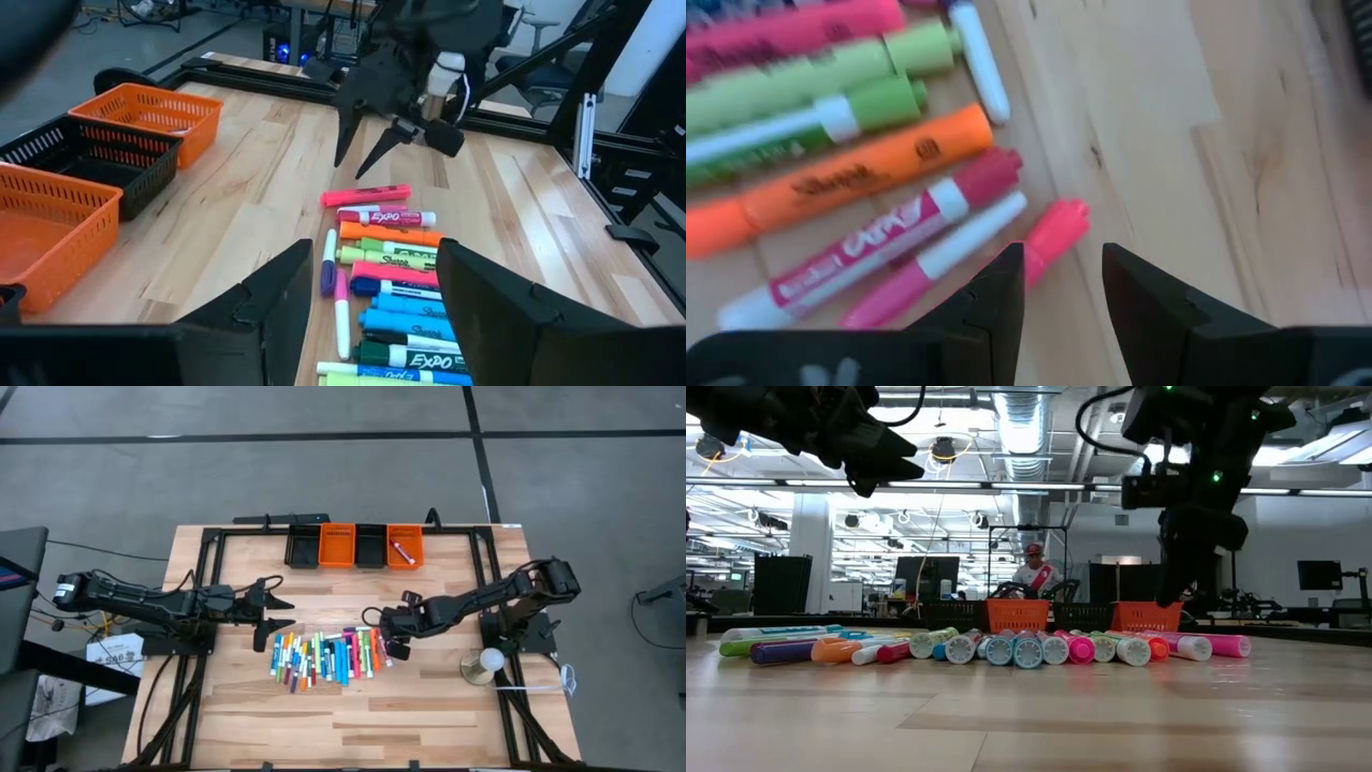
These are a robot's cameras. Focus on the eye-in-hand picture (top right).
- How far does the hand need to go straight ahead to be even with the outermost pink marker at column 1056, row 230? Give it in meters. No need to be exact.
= 0.04
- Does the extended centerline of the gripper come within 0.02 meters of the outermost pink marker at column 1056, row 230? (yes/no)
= Yes
